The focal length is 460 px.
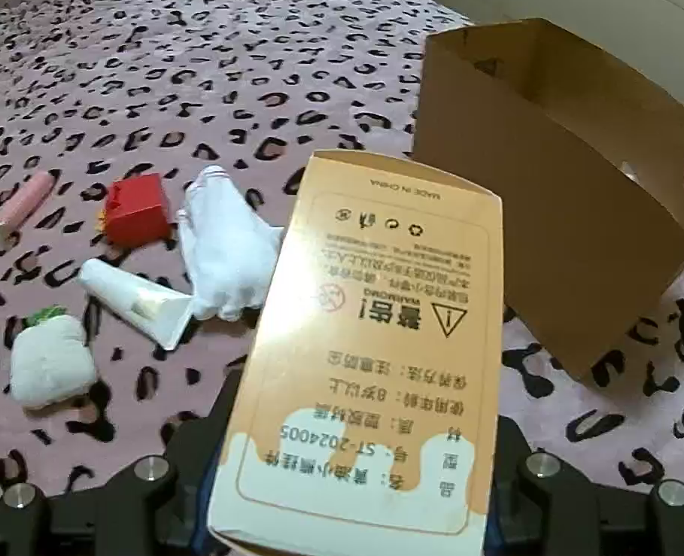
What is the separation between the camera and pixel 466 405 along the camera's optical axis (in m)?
0.07

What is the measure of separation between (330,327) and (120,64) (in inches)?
29.44

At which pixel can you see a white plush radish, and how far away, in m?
(52,360), 0.285 m

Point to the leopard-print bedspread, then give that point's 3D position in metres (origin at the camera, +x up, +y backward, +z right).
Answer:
[133,86], at (0.273, -0.575, -0.302)

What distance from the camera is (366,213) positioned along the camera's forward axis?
0.298 ft

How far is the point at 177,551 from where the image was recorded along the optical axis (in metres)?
0.06

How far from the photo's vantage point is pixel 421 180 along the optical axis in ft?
0.32

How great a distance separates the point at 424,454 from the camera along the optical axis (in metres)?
0.07

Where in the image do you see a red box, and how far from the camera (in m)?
[137, 205], 0.362 m

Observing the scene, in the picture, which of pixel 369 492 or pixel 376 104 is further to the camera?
pixel 376 104

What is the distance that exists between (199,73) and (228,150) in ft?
0.72

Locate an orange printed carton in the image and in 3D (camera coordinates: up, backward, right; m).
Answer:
(375,356), at (-0.013, -0.077, 0.006)

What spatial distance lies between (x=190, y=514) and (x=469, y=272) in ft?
0.22

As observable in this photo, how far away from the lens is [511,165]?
28.2cm

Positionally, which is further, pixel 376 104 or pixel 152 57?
pixel 152 57

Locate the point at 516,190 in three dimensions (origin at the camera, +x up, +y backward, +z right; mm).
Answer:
(58, -290, 117)

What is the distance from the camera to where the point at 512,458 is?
3.14 inches

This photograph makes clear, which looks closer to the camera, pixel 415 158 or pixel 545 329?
pixel 545 329

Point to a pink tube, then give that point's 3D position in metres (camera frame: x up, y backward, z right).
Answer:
[21, 205], at (0.073, -0.401, -0.342)

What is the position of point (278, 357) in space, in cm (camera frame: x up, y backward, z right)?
(-1.3, -7.6, -1.1)

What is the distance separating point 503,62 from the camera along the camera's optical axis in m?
0.35

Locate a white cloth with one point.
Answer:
(225,244)

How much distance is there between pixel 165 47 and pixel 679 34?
114.0 centimetres
